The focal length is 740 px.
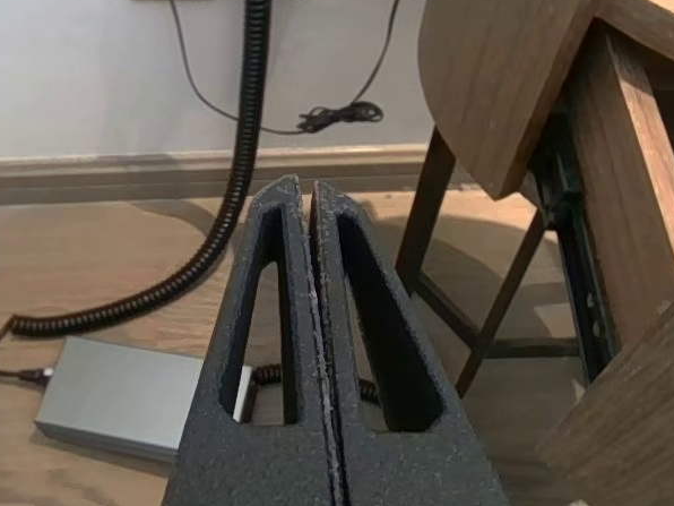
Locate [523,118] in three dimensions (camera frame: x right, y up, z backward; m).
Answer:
(0.091, 0.067, -0.378)

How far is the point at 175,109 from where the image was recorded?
0.819 meters

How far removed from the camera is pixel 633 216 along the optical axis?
0.320 metres

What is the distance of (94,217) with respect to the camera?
35.38 inches

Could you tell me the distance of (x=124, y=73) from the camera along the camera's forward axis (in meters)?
0.762

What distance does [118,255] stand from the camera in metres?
0.872

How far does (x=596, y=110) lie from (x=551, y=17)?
1.82 inches

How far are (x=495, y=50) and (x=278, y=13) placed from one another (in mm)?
407

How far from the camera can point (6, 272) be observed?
83.8 centimetres

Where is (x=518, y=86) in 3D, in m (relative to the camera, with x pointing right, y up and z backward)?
(0.088, 0.082, -0.372)

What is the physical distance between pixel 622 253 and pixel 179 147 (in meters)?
0.642

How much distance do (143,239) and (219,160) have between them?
0.447 feet

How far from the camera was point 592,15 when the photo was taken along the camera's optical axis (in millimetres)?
325

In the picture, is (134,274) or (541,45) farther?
(134,274)

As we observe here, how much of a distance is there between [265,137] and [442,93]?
46.5 centimetres

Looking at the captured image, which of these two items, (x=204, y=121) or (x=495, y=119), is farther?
(x=204, y=121)

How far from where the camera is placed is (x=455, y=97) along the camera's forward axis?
16.62 inches

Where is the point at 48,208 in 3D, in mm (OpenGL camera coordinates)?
(-368, 56, -900)

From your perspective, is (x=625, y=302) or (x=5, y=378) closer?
(x=625, y=302)

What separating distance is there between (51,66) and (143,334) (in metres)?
0.310

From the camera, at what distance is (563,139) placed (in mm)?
374
